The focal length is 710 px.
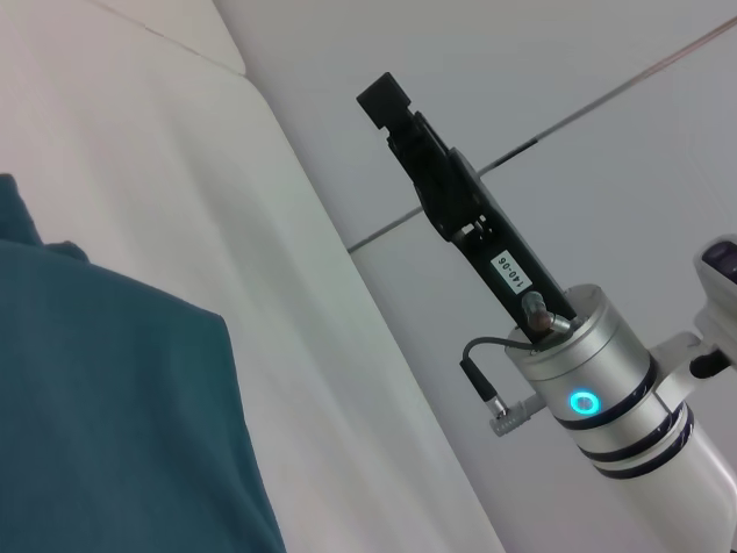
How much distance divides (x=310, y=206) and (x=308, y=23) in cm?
18.8

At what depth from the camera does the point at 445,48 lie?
26.14 inches

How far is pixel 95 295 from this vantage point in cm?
31.4

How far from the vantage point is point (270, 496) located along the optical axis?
1.187ft

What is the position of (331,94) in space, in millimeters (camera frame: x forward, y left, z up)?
(700, 36, 179)

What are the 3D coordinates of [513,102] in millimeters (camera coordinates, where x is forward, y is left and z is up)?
(649, -131, 158)

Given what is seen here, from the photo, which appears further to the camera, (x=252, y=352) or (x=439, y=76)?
(x=439, y=76)

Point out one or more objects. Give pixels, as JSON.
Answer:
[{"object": "black bar", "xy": [403, 114]}]

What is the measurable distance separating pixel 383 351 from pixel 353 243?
0.125m

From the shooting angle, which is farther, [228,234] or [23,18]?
[228,234]

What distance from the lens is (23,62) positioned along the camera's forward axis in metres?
0.370

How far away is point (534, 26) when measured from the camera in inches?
25.17

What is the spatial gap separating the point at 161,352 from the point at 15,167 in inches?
4.15

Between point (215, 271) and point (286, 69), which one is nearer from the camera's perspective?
point (215, 271)

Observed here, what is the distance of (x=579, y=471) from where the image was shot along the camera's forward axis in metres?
0.655

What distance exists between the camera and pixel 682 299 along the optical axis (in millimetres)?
616

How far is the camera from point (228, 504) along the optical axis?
31.9 cm

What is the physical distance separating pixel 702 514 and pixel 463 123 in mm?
400
